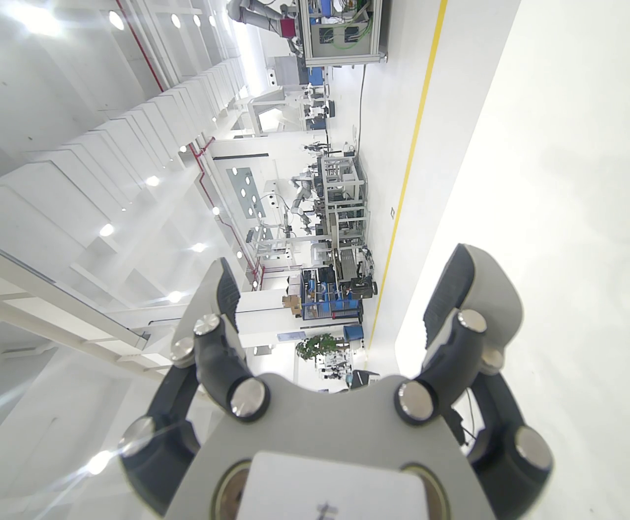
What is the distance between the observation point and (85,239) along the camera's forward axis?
2790 millimetres

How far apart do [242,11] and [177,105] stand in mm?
2341

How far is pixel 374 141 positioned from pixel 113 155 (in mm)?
3628

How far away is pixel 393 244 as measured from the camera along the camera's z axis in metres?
2.984

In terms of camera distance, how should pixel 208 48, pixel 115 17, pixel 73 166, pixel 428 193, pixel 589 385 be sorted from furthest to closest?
pixel 208 48 → pixel 115 17 → pixel 73 166 → pixel 428 193 → pixel 589 385

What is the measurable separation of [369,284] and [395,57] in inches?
130.45

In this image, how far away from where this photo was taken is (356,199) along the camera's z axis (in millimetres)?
4142

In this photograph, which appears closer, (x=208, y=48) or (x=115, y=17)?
(x=115, y=17)

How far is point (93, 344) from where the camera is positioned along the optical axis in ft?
12.738

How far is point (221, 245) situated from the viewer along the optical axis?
6317mm

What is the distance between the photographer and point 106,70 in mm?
3316

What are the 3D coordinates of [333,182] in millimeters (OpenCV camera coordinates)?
(0, -1132, 4104)

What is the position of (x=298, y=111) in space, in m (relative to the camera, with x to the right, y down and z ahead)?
(-0.976, -3.587, 5.933)

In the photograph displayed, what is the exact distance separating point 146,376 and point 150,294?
5.650 feet

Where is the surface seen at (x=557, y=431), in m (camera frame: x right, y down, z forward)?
(0.232, 0.195, 0.226)

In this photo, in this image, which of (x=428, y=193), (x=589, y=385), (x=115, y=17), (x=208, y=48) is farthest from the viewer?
(x=208, y=48)

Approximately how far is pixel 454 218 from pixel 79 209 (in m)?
4.072

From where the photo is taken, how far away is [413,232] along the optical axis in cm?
228.3

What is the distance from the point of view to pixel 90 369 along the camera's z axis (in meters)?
3.704

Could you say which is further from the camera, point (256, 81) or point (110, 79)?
point (256, 81)

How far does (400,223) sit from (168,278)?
511.0 centimetres

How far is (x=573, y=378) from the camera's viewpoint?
207mm

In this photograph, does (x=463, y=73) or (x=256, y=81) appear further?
(x=256, y=81)
